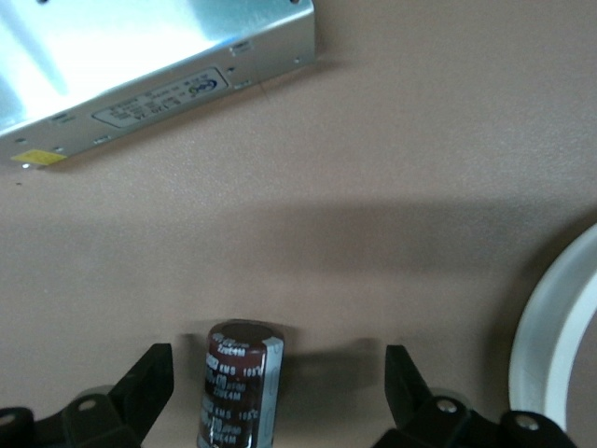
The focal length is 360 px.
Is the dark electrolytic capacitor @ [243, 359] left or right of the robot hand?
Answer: left
